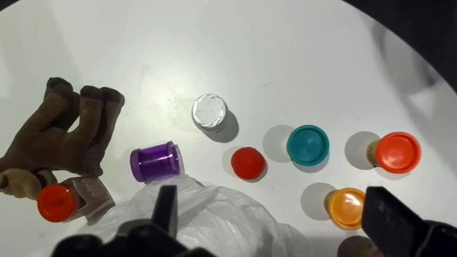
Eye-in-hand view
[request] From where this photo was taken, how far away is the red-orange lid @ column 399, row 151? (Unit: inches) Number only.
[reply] 16.9
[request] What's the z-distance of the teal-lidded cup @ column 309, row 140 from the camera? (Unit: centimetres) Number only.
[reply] 43.3
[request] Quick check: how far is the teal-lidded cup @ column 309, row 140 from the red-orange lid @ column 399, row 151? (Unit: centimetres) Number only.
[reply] 11.1
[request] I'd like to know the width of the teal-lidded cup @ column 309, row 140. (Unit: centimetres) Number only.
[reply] 5.1
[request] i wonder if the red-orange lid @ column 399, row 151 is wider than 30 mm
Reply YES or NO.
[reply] YES.
